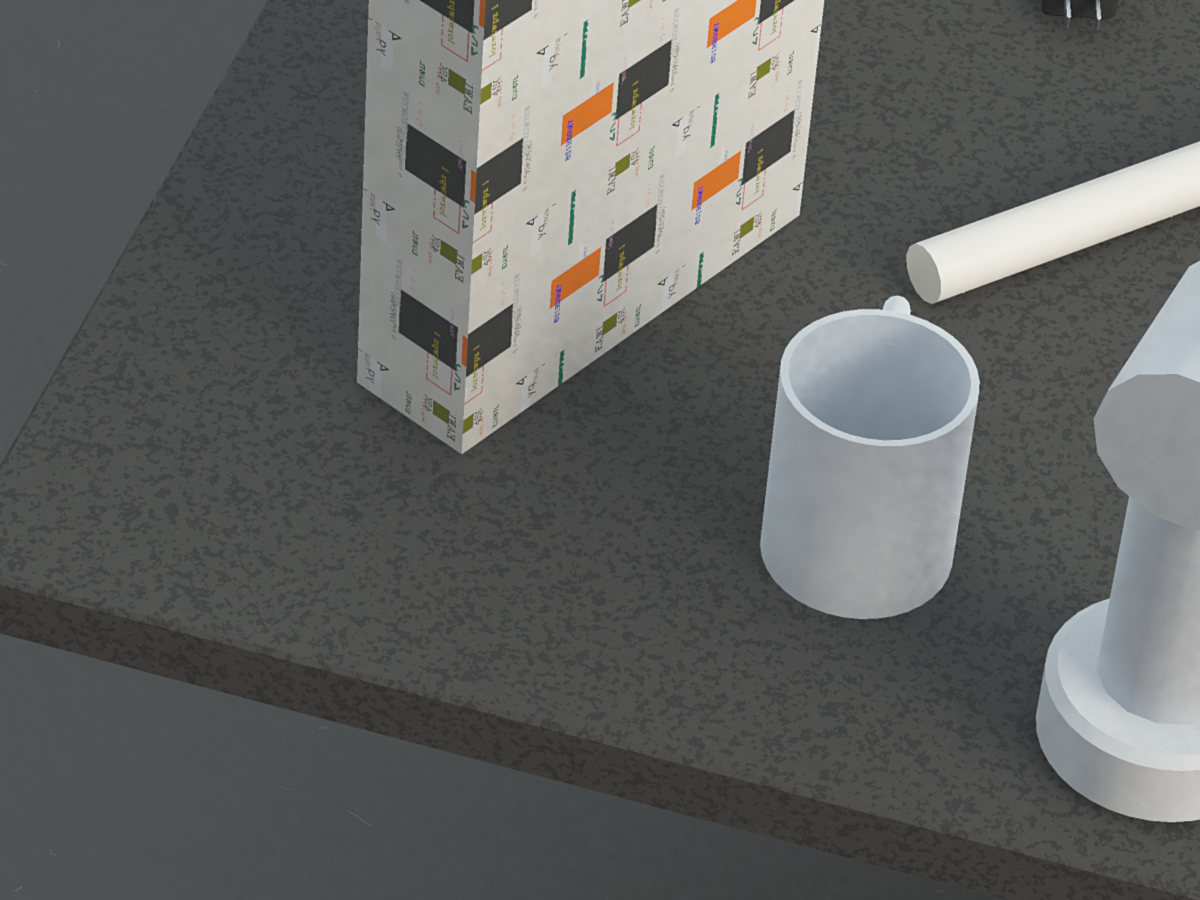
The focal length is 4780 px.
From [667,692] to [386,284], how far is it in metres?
0.19

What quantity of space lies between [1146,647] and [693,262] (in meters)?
0.30

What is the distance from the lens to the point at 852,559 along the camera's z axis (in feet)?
5.72

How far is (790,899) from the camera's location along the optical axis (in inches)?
97.07

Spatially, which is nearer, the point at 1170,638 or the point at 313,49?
the point at 1170,638

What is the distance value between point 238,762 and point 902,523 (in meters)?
0.85

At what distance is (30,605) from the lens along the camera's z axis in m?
1.76

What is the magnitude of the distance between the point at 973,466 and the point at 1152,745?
18.4cm

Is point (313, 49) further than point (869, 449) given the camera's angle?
Yes

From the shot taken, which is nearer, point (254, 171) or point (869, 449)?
point (869, 449)

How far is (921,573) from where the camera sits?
1757mm

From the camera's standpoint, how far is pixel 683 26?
1.77m

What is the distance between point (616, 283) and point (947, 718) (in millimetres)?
227

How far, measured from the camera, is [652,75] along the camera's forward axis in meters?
1.77

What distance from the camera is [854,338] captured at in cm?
175.9

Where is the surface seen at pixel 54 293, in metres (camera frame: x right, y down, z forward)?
(-0.316, -0.091, 2.764)

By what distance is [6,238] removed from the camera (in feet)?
9.17

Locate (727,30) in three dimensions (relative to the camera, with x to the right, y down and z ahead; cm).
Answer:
(4.8, -15.8, 180.1)

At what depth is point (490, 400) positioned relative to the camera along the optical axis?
1808 mm

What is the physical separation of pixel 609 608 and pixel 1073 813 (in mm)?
189

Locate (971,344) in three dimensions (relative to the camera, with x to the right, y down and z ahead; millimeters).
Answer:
(146, -41, 1875)
